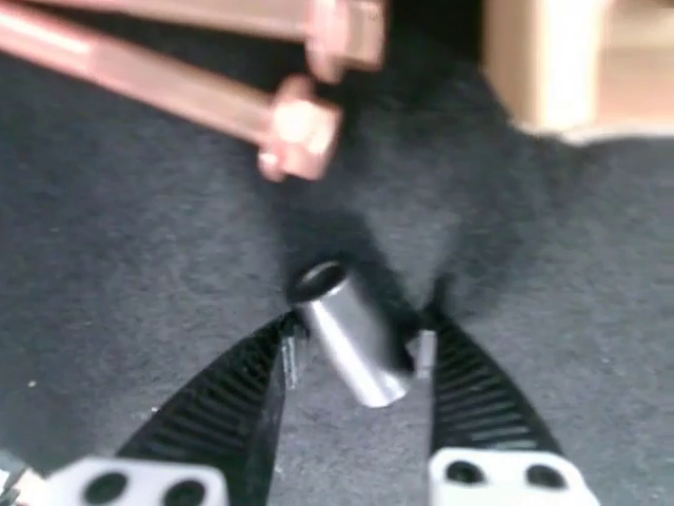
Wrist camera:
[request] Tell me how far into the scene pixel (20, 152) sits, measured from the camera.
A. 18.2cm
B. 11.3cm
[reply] B
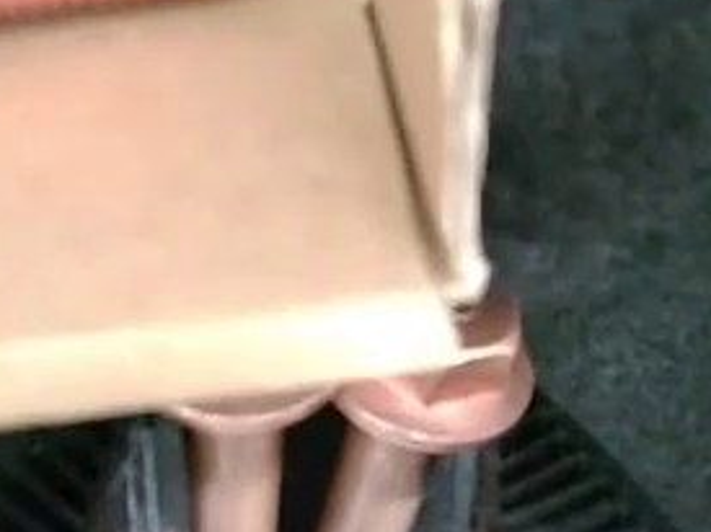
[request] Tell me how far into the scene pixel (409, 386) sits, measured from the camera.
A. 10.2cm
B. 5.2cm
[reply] A
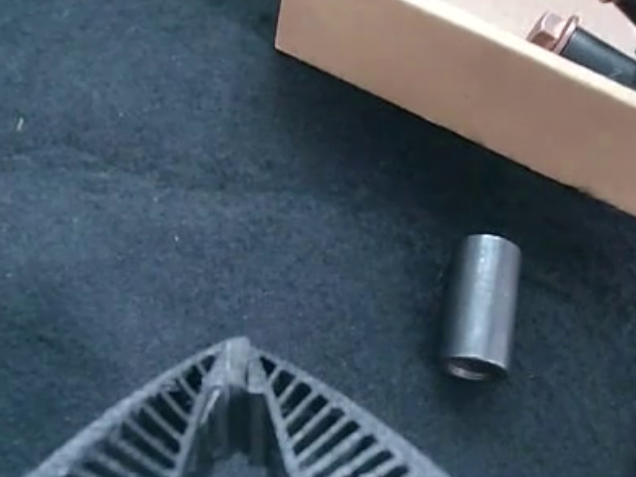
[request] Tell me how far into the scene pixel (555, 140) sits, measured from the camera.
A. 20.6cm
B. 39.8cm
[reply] A
